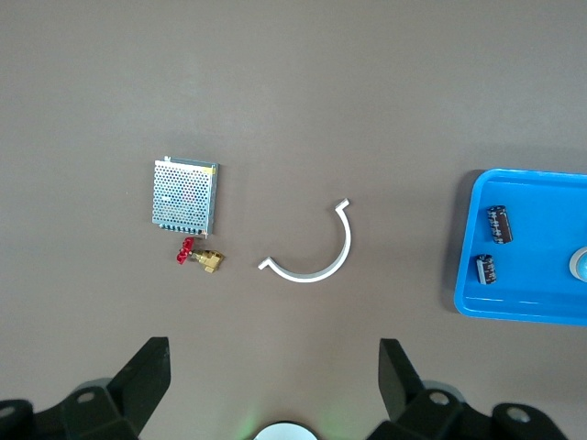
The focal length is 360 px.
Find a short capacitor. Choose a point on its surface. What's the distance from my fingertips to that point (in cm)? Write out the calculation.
Where the fingertips would meet: at (274, 358), depth: about 16.4 cm
Short capacitor: at (496, 213), depth: about 59.4 cm
Ahead = object depth - fingertip depth = 59.4 - 16.4 = 43.0 cm
Right of the fingertips: about 34.7 cm
Down from the fingertips: about -8.0 cm
Straight-line distance = sqrt(ahead^2 + right^2 + down^2) = sqrt(43.0^2 + 34.7^2 + (-8.0)^2) = 55.8 cm
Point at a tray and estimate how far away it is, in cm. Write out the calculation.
Position in the image: (535, 289)
Opposite edges: (519, 320), (531, 170)
Apparent size = sqrt((531 - 519)^2 + (320 - 170)^2) = 150 px
True size: about 26.5 cm
Depth = focal length * true size / apparent size = 360 * 26.5 / 150 = 63.6 cm
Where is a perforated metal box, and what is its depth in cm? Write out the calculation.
Position in the image: (184, 192)
Opposite edges: (180, 231), (187, 160)
Apparent size = sqrt((187 - 180)^2 + (231 - 160)^2) = 71 px
True size: about 12.4 cm
Depth = focal length * true size / apparent size = 360 * 12.4 / 71 = 62.9 cm
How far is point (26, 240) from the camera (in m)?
0.676
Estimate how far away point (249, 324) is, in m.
0.689
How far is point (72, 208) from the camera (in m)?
0.659
